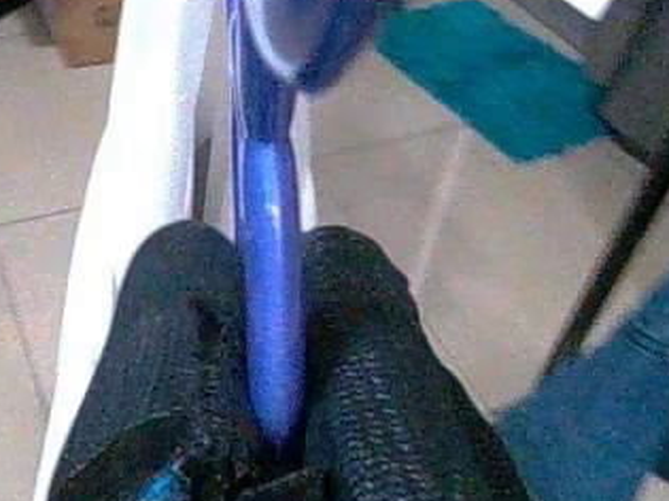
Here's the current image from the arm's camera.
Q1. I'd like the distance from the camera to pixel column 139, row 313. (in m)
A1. ~0.074 m.

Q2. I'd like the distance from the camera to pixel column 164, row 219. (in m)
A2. ~0.124 m.

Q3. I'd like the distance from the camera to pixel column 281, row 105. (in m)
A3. ~0.064 m.

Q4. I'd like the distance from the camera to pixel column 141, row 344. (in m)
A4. ~0.070 m.

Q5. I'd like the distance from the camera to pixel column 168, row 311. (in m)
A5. ~0.073 m.

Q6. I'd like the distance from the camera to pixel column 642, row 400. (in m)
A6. ~0.461 m.

